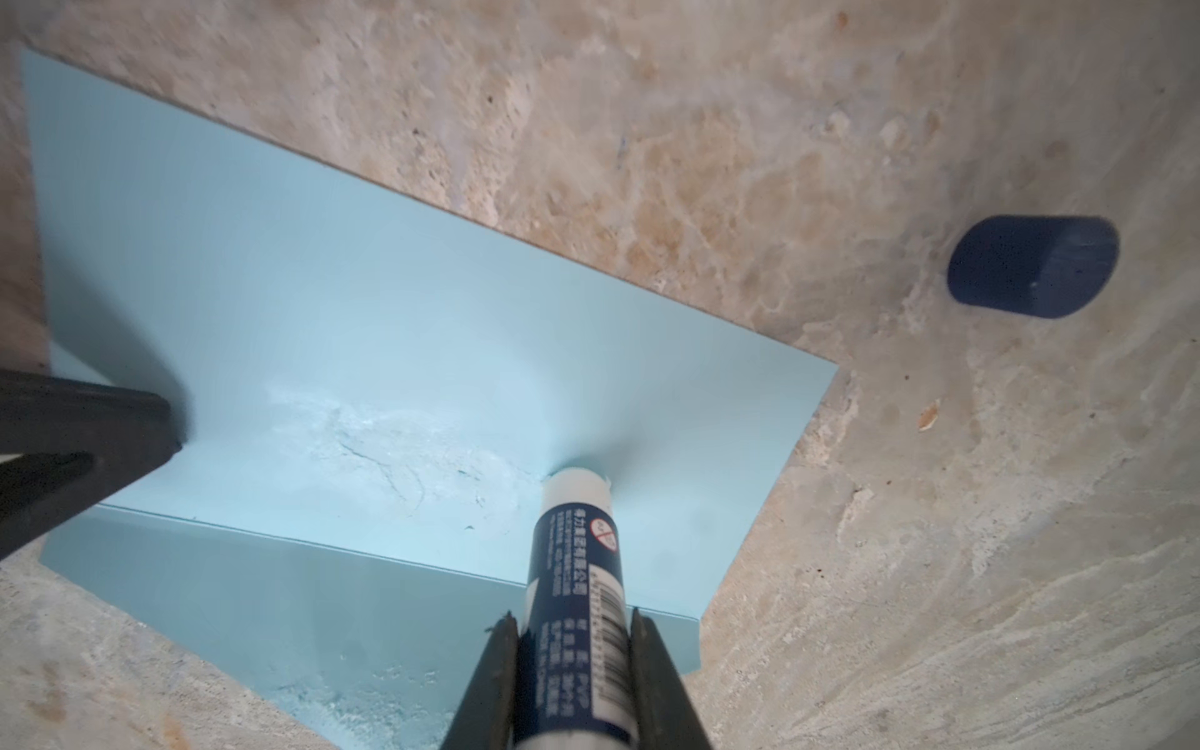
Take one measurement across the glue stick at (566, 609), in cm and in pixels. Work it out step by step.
Physical size ≈ 2.2 cm
Edge pixels: (525, 609), (624, 609)
Apparent size = 624 - 525 = 99 px
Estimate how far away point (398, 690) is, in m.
0.14
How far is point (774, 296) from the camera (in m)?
0.13
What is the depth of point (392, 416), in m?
0.13
